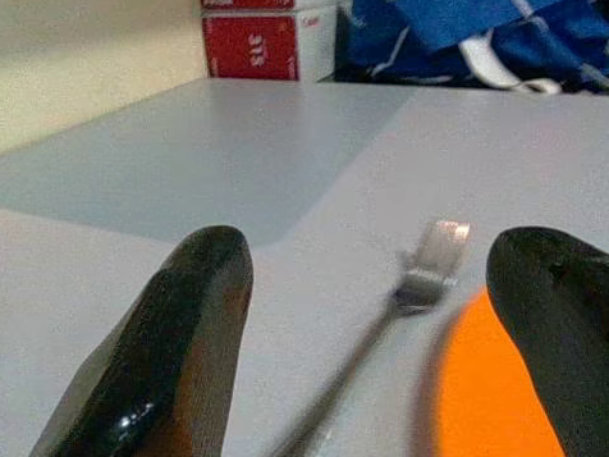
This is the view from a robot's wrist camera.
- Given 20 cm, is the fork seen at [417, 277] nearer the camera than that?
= No.
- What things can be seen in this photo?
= A fork, a bright orange rounded object, red and white boxes, a blue fabric item with white straps, and two dark gripper fingers on or over a pale table.
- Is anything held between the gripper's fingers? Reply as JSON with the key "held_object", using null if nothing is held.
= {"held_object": null}
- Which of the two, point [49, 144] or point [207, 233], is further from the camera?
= point [49, 144]
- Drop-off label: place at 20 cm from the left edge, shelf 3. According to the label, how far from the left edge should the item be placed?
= 20 cm
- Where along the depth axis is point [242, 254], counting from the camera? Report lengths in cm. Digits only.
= 9.7
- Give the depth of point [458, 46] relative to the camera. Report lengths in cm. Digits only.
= 71.3
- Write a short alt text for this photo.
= A gripper's two dark fingers reach over a pale tabletop with items on it.
